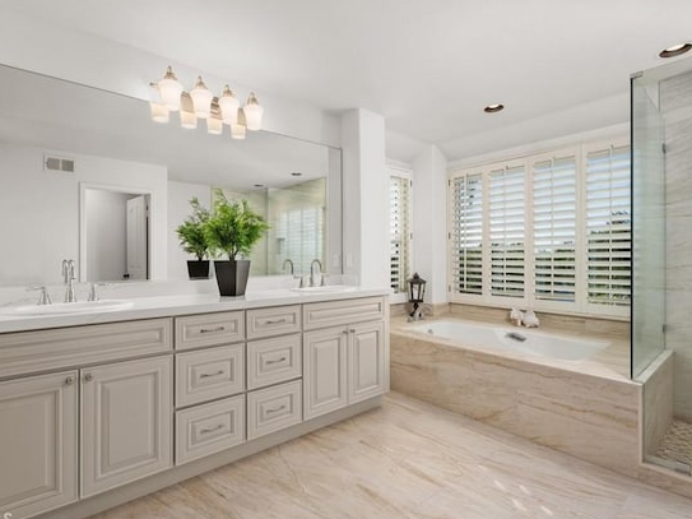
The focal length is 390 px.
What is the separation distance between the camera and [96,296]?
2015mm

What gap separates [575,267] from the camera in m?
3.36

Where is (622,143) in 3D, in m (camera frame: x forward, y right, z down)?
(3.14, 2.18, -0.92)

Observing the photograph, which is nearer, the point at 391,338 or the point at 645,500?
the point at 645,500

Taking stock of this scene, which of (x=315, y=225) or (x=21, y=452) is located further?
(x=315, y=225)

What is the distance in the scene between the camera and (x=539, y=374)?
7.77ft

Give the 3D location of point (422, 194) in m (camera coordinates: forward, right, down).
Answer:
(4.17, 0.81, -0.70)

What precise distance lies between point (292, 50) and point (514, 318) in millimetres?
2900

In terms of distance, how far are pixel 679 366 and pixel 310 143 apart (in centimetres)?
293

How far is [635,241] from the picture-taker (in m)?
2.18

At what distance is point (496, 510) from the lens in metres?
1.75

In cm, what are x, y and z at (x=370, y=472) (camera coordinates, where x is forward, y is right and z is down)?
(202, 12, 111)

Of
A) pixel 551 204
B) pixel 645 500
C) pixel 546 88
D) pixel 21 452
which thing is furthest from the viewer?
pixel 551 204

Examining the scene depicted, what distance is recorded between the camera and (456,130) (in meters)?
3.62

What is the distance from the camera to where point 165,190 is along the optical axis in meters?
2.29

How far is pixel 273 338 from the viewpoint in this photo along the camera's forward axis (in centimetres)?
217

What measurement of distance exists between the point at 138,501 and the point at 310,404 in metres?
0.99

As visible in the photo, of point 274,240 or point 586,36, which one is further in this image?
point 274,240

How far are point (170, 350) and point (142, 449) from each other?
443 millimetres

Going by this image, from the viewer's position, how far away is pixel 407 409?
112 inches

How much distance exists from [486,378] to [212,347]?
5.88 feet

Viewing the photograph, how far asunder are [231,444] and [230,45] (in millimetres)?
2152

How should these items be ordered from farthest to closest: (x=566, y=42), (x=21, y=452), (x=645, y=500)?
(x=566, y=42) > (x=645, y=500) > (x=21, y=452)
